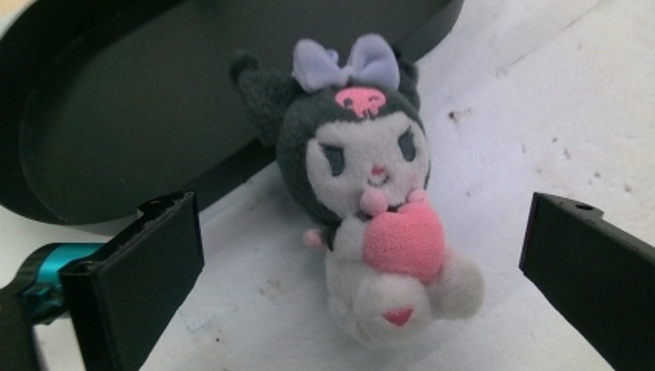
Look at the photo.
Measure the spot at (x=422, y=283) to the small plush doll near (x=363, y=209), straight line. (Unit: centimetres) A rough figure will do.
3cm
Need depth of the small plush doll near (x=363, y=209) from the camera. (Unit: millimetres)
117mm
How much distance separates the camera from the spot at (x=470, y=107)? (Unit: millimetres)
180mm
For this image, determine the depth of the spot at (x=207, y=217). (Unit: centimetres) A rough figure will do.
17cm
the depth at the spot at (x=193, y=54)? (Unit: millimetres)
206mm
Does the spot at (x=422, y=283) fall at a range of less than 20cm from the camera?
yes
